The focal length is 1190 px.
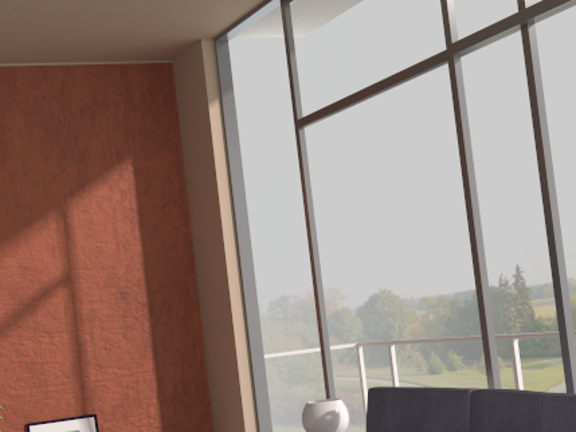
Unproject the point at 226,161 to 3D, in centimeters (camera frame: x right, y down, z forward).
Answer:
(-40, -35, 770)

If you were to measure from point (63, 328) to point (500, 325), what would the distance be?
56.3 ft

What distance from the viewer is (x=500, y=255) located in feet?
78.4

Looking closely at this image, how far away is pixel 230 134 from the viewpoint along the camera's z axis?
770 centimetres

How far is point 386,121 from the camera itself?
2465cm

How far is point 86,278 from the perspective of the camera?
25.7ft

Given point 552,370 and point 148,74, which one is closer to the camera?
point 148,74

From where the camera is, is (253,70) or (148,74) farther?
(253,70)

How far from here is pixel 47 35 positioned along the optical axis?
23.6 ft

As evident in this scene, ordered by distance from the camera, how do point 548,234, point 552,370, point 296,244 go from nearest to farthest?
1. point 548,234
2. point 552,370
3. point 296,244

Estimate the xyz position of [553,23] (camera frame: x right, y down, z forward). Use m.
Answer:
(5.27, -3.81, 23.86)

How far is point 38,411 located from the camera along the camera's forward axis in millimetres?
7583

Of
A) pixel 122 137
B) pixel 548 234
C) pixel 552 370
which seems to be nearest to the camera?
pixel 548 234

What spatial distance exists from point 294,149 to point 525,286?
18.2 ft

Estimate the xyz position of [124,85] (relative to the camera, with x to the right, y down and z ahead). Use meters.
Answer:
(-1.11, -0.89, 8.09)

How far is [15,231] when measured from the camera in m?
7.67

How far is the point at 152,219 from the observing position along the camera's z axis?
806cm

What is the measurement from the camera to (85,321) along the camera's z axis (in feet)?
25.5

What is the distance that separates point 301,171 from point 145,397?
2.08 meters

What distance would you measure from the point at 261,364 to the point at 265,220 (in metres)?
17.7

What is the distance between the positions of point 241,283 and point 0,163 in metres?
1.74

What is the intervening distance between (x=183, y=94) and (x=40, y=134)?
100cm

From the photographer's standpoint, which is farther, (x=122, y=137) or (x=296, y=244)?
(x=296, y=244)
